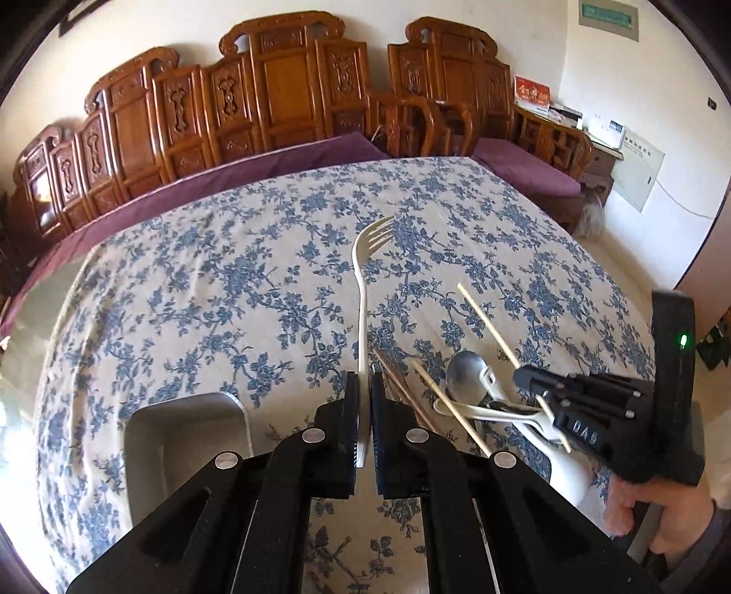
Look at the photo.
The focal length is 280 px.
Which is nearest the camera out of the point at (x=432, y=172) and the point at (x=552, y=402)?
the point at (x=552, y=402)
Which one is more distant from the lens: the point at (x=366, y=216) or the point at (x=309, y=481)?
the point at (x=366, y=216)
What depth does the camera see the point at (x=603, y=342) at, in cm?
26.4 cm
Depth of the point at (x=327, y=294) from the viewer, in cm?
31.5 cm
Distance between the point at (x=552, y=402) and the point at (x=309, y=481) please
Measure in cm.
17.1 cm
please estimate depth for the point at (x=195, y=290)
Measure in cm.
32.3 cm
